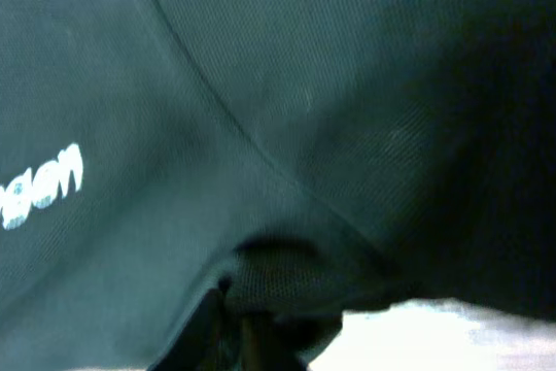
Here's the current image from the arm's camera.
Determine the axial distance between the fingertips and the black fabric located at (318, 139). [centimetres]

About 2.2 centimetres along the axis.

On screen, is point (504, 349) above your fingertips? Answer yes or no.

No.

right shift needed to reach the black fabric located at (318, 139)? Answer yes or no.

Yes

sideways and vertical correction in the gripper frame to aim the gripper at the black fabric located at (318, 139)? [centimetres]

Move 2.6 centimetres to the right and 4.3 centimetres up.

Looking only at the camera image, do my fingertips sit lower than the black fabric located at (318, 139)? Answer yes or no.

Yes.

